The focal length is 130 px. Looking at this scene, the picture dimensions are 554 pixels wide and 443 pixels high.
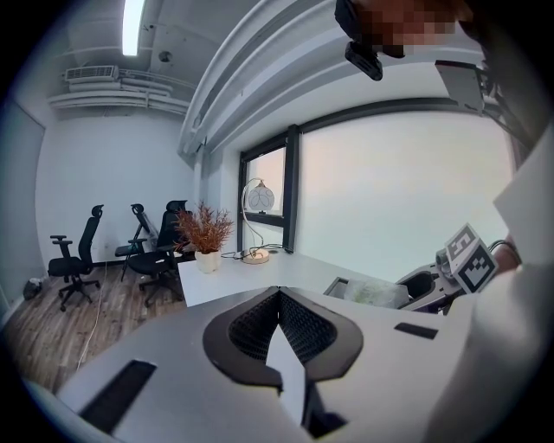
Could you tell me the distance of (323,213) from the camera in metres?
1.022

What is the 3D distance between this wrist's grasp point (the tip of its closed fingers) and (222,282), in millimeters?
413

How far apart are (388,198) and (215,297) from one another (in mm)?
1020

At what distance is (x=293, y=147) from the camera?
41.01 inches

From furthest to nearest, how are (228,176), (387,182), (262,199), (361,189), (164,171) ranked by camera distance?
1. (164,171)
2. (228,176)
3. (361,189)
4. (387,182)
5. (262,199)

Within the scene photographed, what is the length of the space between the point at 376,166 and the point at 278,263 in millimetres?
863

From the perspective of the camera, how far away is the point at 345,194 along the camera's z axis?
34.68 inches

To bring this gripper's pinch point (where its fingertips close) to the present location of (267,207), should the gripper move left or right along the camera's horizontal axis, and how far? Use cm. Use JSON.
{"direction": "left", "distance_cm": 5.9}

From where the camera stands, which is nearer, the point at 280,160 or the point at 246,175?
the point at 280,160

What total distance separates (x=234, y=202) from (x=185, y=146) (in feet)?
4.529

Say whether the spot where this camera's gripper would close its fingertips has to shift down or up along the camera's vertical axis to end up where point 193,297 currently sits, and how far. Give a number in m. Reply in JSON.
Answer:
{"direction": "down", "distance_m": 0.176}

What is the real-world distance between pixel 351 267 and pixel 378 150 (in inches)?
33.40

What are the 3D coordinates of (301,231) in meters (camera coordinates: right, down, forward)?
(0.217, 0.087, 1.180)

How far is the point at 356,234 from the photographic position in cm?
84.6

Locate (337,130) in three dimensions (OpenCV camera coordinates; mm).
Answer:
(464, -721, 851)

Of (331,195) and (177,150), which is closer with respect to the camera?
(331,195)

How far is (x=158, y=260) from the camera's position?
108.1 cm

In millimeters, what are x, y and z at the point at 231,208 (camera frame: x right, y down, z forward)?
(-628, -177, 1713)

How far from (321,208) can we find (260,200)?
2.024 ft

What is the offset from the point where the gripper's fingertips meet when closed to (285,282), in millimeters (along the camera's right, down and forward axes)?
(19, 170, 346)

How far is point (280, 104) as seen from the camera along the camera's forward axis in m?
0.779

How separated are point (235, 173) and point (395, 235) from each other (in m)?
1.815

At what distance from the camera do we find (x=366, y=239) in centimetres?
79.6

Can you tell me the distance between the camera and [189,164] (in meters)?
2.074

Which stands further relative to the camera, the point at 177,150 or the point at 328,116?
the point at 177,150

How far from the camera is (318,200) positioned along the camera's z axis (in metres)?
1.046

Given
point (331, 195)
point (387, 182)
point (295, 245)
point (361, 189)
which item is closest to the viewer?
point (387, 182)
